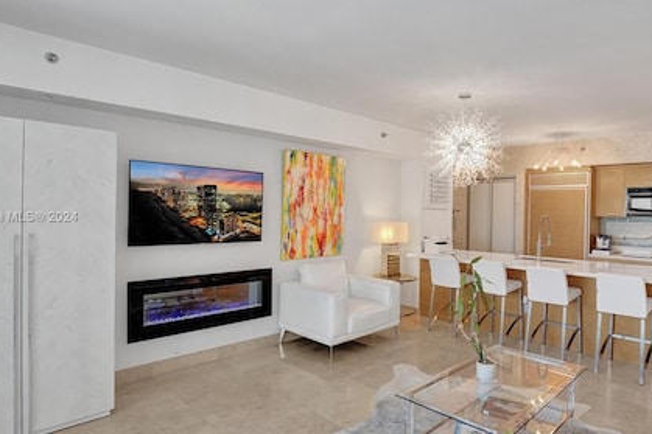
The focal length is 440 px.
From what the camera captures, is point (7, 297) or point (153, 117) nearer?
point (7, 297)

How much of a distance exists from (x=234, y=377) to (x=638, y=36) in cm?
399

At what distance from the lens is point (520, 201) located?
7.01 m

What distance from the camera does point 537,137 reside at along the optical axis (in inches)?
241

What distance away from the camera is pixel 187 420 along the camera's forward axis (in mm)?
3162

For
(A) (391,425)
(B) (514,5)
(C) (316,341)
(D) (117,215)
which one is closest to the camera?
(B) (514,5)

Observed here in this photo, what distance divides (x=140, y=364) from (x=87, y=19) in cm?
271

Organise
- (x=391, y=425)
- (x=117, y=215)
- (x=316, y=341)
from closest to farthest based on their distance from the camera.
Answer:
1. (x=391, y=425)
2. (x=117, y=215)
3. (x=316, y=341)

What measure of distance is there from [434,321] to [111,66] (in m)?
4.43

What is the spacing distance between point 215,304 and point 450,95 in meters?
3.02

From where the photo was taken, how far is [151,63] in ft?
11.9

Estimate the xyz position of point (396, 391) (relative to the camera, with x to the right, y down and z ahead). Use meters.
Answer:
(0.58, 1.39, 3.47)

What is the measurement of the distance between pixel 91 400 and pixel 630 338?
439 centimetres

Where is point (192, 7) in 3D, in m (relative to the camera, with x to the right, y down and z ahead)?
(-0.74, -1.20, 2.63)

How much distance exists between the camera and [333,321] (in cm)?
413

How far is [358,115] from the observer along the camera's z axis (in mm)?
5153

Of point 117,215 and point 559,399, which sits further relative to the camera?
point 117,215

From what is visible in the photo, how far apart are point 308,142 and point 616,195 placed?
4651 mm

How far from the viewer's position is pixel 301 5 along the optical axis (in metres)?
2.51

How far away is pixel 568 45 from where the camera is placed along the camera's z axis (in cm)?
281

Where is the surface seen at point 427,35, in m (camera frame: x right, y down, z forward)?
(0.67, -1.18, 2.79)

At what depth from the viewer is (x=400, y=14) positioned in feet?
8.30

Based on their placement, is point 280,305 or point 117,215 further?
point 280,305
